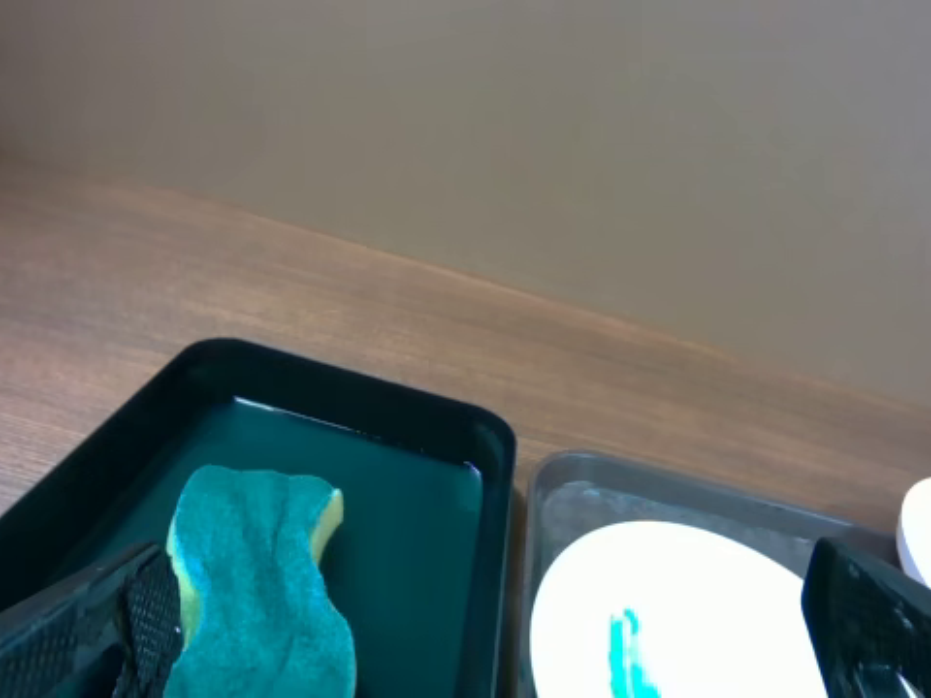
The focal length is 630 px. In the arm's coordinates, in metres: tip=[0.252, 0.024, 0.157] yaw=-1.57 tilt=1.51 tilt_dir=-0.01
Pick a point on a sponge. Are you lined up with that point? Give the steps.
Sponge: pixel (258, 580)
Going straight down, the gripper lands: below the image
Error right in the image ~ -0.054 m
Error up in the image ~ 0.097 m
Image right, in the arm's axes = (cos(yaw), sin(yaw)) = (cos(-1.57), sin(-1.57)) = (0.001, -1.000)
Image up, in the arm's axes = (-sin(yaw), cos(yaw)) = (1.000, 0.001)
Move = error right * image right + error up * image up = -0.054 * (0.001, -1.000) + 0.097 * (1.000, 0.001) = (0.097, 0.054) m
New position = tip + move = (0.252, 0.024) + (0.097, 0.054) = (0.349, 0.078) m
Length of the move = sqrt(0.097**2 + 0.054**2) = 0.111 m
Lined up (within 0.02 m)? 0.111 >= 0.02, so no
